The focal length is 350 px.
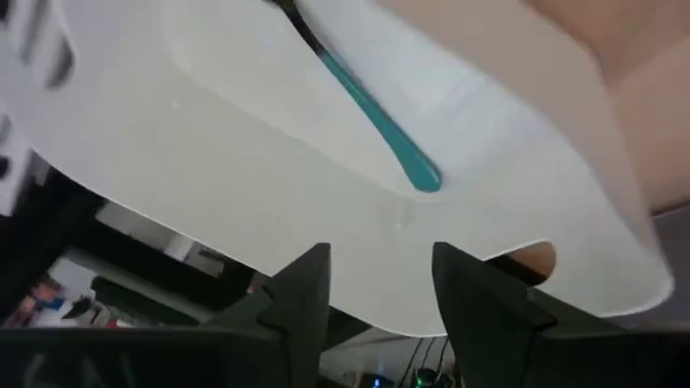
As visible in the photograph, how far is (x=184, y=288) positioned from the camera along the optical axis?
533 mm

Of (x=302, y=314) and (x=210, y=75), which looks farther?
(x=210, y=75)

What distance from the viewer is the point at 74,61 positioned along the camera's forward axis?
134mm

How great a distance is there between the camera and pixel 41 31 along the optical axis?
11.7 centimetres

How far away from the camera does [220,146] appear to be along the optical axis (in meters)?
0.175

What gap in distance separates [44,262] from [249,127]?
0.115 m

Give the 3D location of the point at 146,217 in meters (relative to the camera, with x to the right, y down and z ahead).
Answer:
(-0.091, 0.010, 0.157)

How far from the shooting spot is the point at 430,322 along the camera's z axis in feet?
0.517

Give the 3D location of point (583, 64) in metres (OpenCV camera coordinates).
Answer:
(0.076, -0.042, 0.111)

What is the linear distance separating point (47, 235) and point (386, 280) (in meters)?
0.163

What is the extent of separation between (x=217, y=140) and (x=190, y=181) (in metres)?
0.025

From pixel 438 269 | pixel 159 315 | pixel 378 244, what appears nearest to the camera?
pixel 438 269

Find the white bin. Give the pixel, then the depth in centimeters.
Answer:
(270, 162), 18.3 centimeters

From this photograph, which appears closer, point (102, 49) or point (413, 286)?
point (102, 49)

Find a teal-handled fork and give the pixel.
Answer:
(376, 123)

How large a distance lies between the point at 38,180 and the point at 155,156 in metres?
0.052

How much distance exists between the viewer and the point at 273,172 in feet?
0.601

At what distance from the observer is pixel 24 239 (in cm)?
15.4

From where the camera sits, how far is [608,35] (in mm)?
105
